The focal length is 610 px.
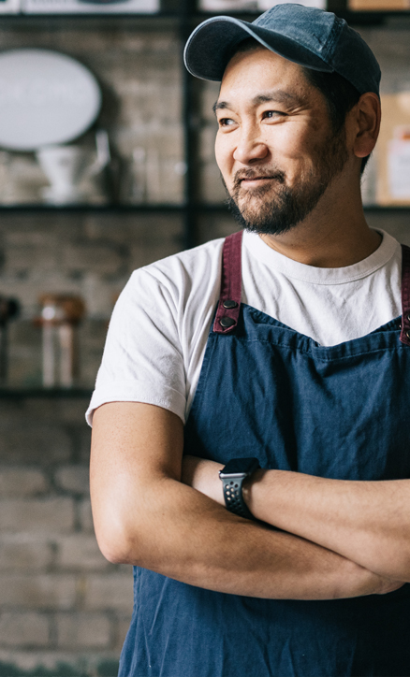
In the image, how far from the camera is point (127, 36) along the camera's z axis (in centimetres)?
241

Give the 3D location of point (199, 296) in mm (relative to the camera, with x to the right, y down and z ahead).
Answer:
(-9, -75, 1092)

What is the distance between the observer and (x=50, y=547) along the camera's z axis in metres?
2.42

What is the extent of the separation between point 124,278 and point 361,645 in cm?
176

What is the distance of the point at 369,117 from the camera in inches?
47.2

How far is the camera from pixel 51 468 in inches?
96.3

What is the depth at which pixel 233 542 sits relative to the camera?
88 cm

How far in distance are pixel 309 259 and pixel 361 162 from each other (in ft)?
0.89

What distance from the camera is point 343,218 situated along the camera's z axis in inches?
46.9

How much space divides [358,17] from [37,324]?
165 centimetres

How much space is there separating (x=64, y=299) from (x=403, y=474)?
1.54 meters

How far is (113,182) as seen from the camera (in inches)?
93.7

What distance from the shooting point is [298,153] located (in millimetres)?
1079

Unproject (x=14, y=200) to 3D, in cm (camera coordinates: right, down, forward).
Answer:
(-73, -53, 233)

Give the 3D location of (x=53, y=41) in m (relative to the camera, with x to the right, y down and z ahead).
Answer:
(-0.60, -1.18, 2.40)

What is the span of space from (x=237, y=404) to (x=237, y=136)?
487 mm

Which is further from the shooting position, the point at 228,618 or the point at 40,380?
the point at 40,380

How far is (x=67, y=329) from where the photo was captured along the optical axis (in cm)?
230

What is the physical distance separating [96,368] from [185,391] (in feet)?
4.49

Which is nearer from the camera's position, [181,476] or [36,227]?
[181,476]

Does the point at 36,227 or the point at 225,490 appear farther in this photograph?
the point at 36,227
